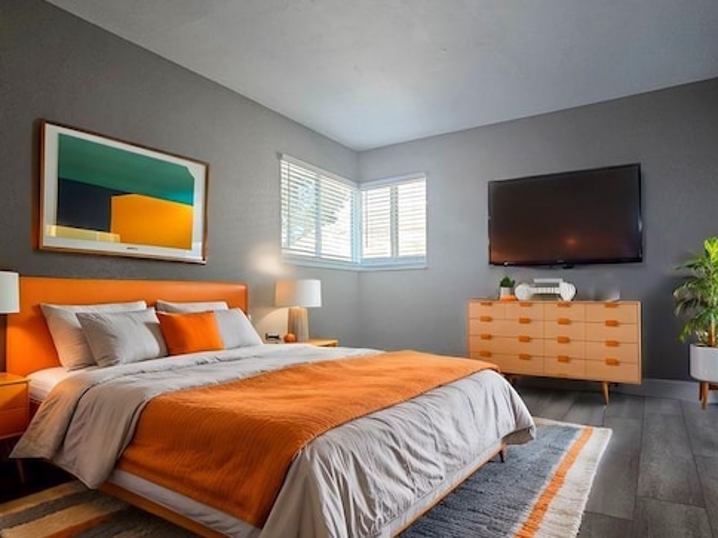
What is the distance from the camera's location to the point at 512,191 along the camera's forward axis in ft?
15.7

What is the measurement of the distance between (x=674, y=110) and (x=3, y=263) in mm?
5269

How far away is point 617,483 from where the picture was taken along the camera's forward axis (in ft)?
7.29

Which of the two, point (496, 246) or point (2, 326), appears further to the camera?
point (496, 246)

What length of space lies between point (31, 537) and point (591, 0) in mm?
4064

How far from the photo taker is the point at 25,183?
285 cm

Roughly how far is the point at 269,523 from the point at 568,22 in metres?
3.47

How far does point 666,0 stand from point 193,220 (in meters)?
3.66

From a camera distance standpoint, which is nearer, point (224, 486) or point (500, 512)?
point (224, 486)

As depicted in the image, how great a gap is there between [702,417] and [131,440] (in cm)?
382

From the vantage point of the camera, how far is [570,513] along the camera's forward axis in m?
1.92

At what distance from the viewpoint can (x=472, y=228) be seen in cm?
506

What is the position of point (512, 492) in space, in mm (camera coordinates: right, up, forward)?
(744, -1085, 2140)

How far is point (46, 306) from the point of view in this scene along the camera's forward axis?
2777 mm

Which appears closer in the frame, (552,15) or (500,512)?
(500,512)

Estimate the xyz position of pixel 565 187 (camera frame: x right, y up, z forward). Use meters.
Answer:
(2.06, 0.81, 4.48)

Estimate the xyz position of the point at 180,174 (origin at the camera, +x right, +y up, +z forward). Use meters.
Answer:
(-1.41, 0.75, 3.70)

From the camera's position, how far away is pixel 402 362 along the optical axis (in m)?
2.60

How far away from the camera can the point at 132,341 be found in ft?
8.91

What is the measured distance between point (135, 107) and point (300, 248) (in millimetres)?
2011

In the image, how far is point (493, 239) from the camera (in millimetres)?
4847

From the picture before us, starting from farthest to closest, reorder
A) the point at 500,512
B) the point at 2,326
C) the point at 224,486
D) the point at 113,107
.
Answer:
the point at 113,107 → the point at 2,326 → the point at 500,512 → the point at 224,486

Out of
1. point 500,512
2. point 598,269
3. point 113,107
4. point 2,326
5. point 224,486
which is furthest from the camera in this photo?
point 598,269
